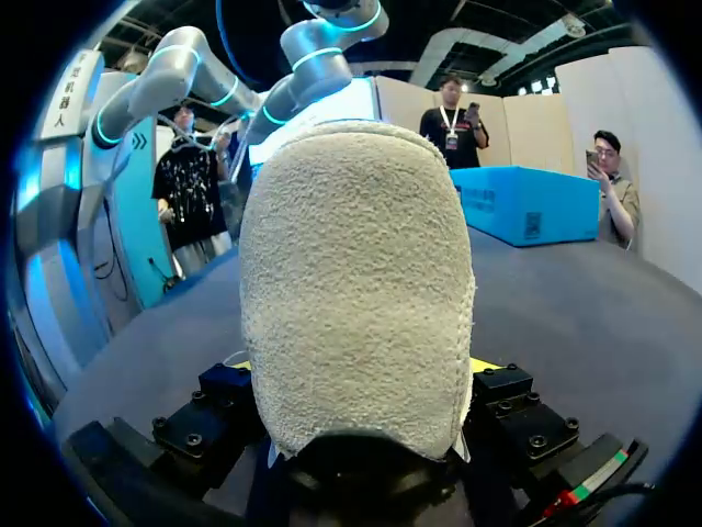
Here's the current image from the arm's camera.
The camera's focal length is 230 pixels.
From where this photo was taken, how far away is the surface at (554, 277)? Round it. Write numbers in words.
twenty-three centimetres
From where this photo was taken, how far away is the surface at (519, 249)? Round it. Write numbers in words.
thirty-three centimetres
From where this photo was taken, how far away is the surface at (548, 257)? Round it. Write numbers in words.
twenty-nine centimetres
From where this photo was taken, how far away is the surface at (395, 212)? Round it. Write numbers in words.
six centimetres
